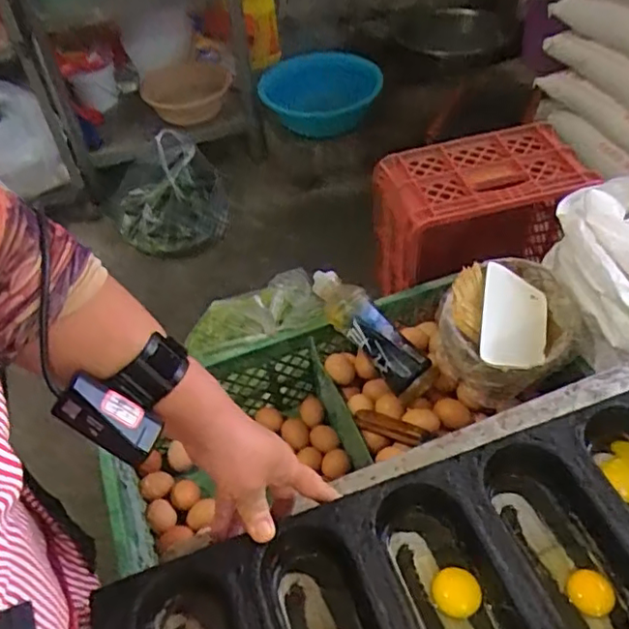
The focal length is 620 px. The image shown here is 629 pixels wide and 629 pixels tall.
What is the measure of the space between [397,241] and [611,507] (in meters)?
0.592

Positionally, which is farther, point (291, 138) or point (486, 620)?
point (291, 138)

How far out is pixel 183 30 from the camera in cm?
187.7

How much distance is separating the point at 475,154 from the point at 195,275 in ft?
3.377

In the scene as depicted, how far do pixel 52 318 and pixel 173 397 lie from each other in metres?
0.099

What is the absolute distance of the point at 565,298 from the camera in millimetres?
853

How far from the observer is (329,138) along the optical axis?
6.240ft

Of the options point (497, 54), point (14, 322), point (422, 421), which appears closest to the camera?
point (14, 322)

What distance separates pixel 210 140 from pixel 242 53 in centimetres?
28.0

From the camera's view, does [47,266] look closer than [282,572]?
Yes

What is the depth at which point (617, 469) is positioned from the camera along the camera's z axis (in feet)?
1.822

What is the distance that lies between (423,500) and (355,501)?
0.195 ft

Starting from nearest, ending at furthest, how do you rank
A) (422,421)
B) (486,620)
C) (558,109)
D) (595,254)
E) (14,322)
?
1. (14,322)
2. (486,620)
3. (595,254)
4. (422,421)
5. (558,109)

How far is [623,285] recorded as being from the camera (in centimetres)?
74.2

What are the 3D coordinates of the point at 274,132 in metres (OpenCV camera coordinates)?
(-0.127, -0.578, 1.976)

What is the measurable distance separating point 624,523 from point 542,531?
63mm

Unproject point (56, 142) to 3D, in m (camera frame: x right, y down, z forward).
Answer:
(-0.744, -0.495, 1.798)

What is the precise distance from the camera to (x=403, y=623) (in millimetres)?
437

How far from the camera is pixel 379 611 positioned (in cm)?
44.7

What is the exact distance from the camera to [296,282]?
1.277 m

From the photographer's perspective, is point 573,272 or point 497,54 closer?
point 573,272

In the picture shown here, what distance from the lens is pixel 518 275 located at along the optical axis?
88.4 centimetres

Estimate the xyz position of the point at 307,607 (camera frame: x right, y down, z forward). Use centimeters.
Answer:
(-0.6, 22.7, 48.3)
